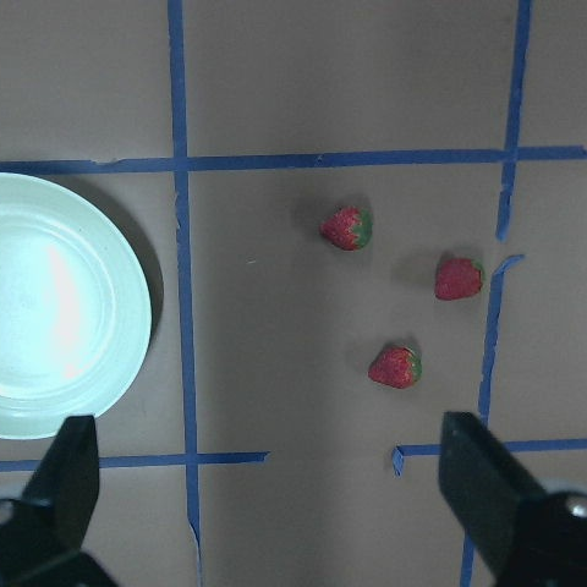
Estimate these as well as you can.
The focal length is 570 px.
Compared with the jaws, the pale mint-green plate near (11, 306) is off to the left.
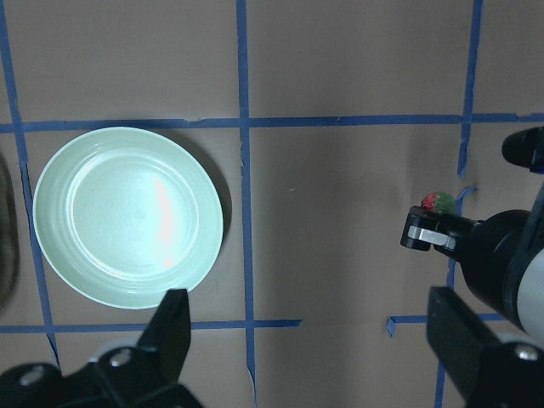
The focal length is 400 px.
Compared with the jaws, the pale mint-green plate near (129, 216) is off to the left.
